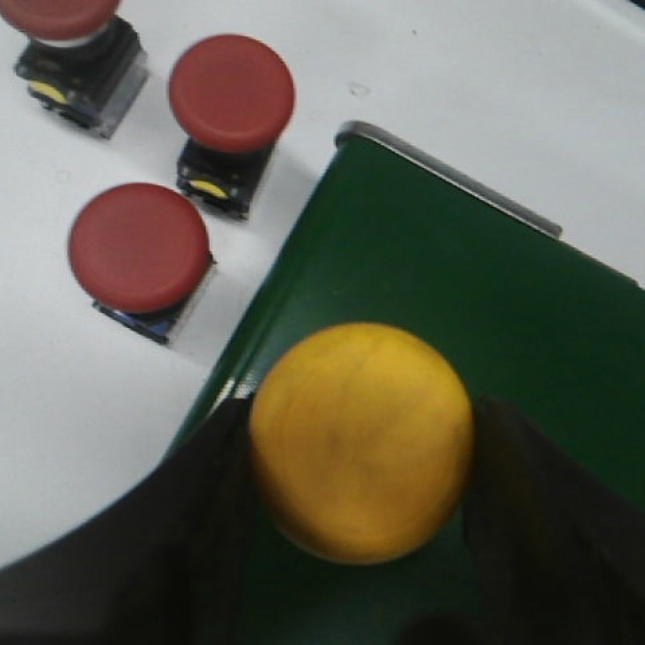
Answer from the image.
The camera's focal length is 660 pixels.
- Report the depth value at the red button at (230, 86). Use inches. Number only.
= 7.9
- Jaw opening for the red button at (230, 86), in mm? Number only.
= 37
